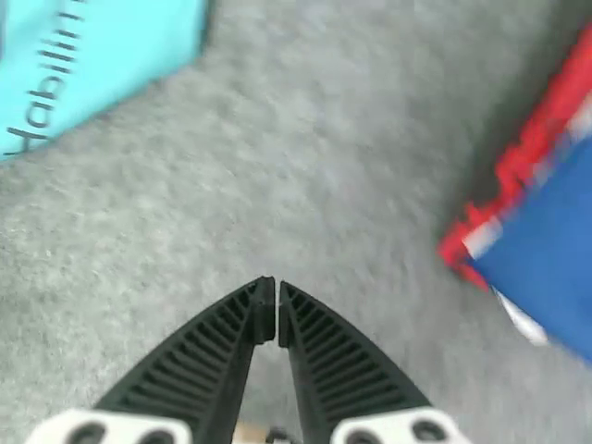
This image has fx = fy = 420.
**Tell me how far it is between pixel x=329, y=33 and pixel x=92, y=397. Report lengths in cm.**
25.3 cm.

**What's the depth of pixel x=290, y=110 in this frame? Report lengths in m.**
0.229 m.

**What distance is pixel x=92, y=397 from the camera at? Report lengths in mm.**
253 mm.

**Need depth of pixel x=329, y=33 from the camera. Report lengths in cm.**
22.3 cm.

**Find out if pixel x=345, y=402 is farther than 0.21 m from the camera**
No.

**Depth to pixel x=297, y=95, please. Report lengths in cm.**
22.8 cm.

